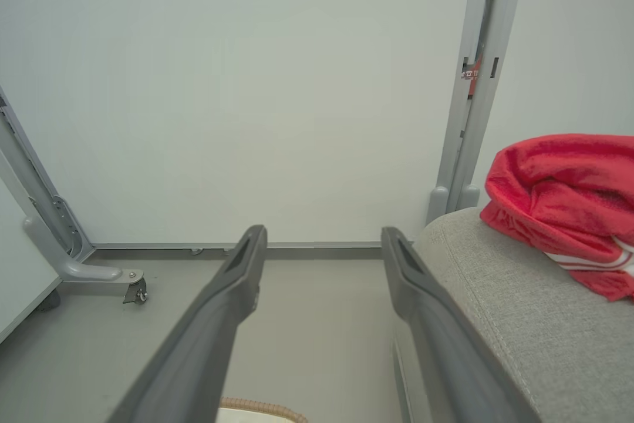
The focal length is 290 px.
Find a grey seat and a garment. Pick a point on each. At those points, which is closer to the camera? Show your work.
Grey seat: at (592, 353), depth: about 20.8 cm
Garment: at (589, 191), depth: about 24.7 cm
Depths: 20.8 < 24.7
Closer: grey seat
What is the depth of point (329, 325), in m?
0.65
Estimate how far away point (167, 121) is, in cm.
57.7
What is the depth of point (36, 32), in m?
0.49
